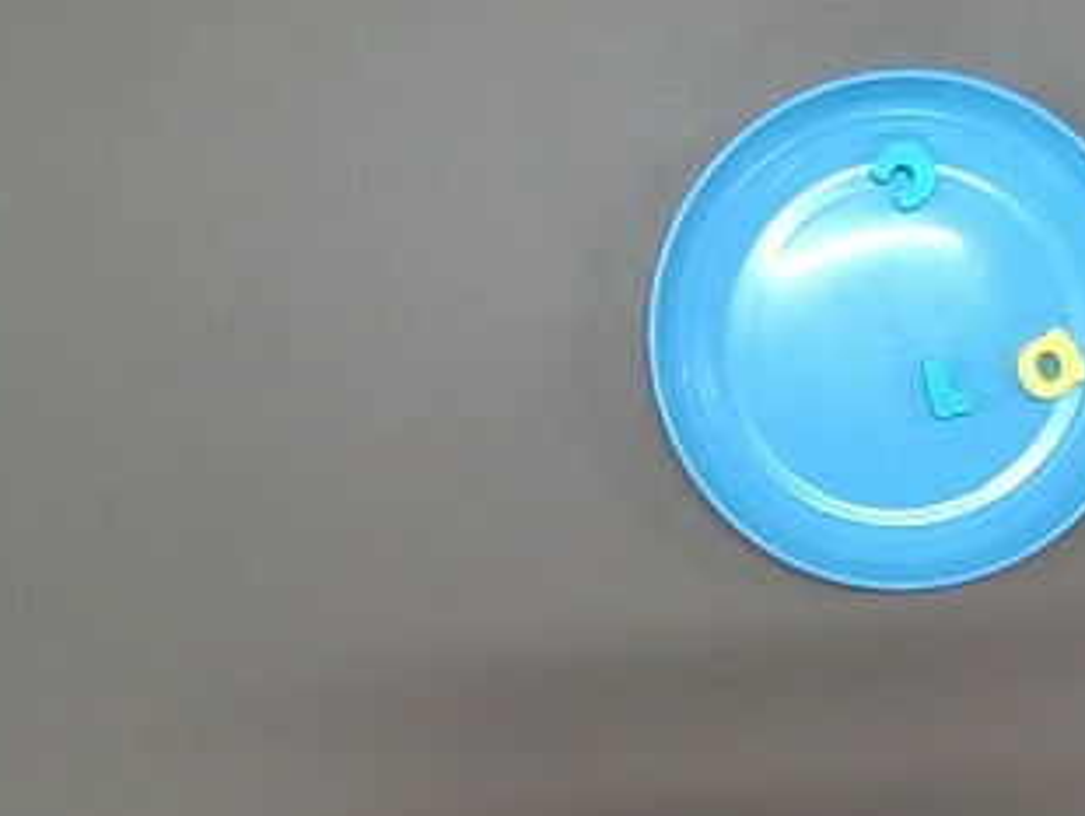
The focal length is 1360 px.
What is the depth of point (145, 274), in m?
0.54
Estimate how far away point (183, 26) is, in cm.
52.6
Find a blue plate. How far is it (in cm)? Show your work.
Location: (904, 292)
Opposite edges: (904, 71), (904, 586)
Apparent span = 586 - 71 = 515 px
Physical span ≈ 19.8 cm
Distance from the camera = focal length × physical span / apparent span = 1360 × 19.8 / 515 = 52.3 cm
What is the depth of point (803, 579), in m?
0.56
